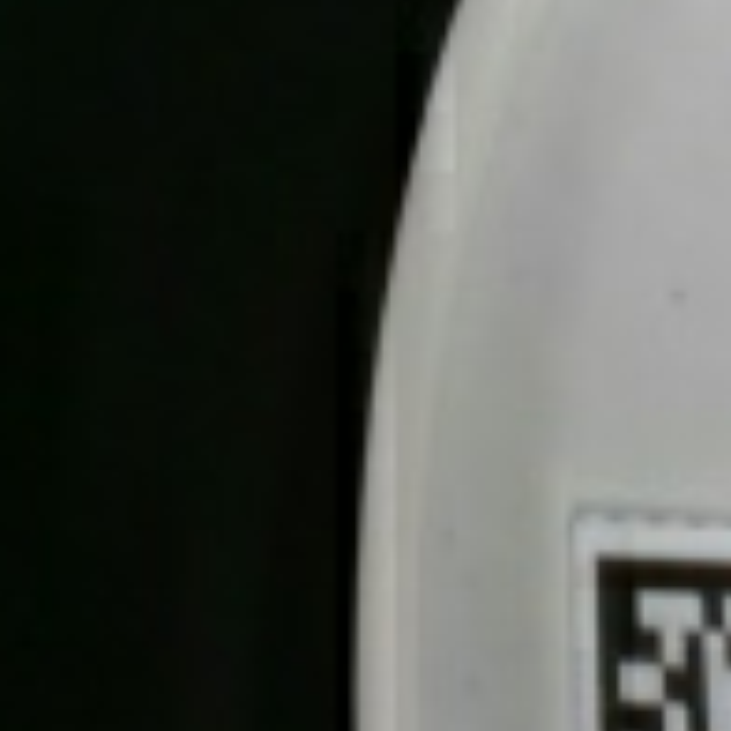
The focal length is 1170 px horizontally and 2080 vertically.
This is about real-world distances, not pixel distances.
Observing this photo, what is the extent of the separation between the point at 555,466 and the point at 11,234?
2.94 inches

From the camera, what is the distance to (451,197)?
0.142 m

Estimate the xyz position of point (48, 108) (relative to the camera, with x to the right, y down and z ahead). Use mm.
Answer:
(-44, -20, 165)

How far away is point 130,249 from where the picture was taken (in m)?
0.159

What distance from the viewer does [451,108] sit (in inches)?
5.60

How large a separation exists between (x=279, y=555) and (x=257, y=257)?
0.024 metres

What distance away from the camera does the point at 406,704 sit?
0.422ft

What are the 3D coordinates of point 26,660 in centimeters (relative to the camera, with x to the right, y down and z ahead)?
(-4.1, 2.0, 14.5)

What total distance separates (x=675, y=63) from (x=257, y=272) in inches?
2.27

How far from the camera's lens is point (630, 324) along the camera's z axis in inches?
5.77

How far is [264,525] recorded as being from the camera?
14.8 cm

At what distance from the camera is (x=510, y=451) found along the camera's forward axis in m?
0.142

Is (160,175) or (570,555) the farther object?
(160,175)

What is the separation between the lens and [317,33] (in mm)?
166

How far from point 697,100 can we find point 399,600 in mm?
58

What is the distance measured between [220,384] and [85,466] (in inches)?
0.70

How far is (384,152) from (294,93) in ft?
0.045

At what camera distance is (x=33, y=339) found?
0.511ft

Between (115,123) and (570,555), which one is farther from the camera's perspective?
(115,123)

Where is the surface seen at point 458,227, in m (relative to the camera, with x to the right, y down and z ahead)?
(0.011, -0.010, 0.144)
